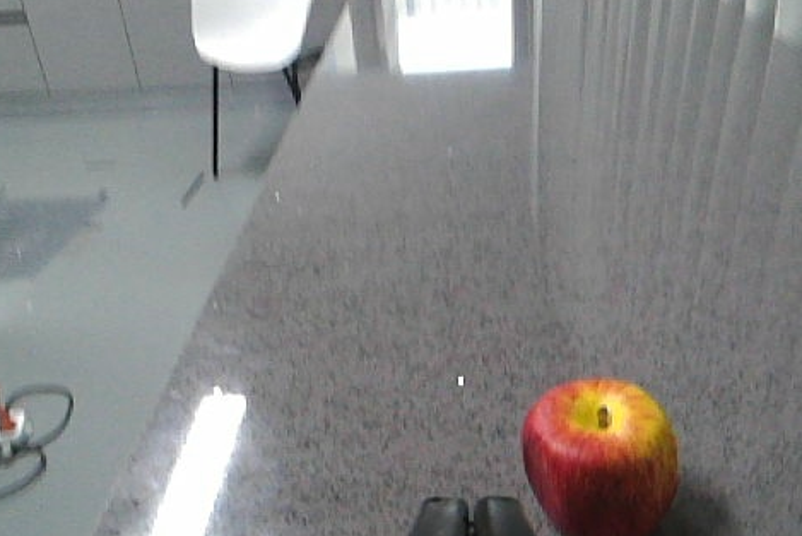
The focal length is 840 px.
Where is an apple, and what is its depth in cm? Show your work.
Position in the image: (601, 451)
Edges: (525, 468), (675, 458)
Size in pixels = sqrt((675 - 525)^2 + (468 - 458)^2) = 150 px
Physical size ≈ 6.7 cm
Depth = focal length * physical size / size in pixels = 840 * 6.7 / 150 = 37.5 cm
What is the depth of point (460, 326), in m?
0.57
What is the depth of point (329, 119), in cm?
97.1
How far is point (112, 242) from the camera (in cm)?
270.6
